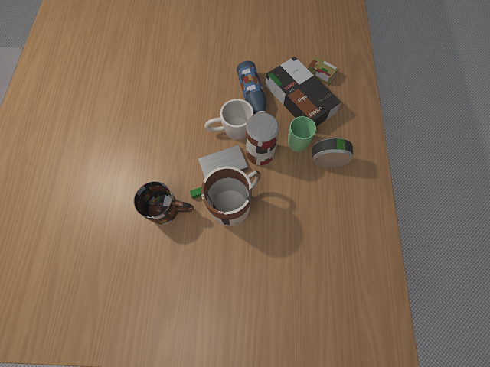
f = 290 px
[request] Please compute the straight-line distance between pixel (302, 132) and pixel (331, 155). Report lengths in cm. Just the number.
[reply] 11
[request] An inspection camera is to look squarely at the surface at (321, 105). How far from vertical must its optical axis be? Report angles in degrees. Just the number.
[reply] 0
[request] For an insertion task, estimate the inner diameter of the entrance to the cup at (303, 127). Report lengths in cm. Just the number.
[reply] 5
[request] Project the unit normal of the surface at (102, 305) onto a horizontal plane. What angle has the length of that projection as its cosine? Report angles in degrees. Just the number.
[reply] 90
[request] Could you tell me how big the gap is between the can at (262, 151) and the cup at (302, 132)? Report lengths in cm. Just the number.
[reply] 3
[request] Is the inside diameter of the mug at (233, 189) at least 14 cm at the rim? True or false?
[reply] False.
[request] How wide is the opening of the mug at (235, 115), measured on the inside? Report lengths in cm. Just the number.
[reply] 7
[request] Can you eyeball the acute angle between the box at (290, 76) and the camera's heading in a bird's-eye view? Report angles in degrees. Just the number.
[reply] 35
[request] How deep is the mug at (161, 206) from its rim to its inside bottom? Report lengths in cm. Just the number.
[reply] 7
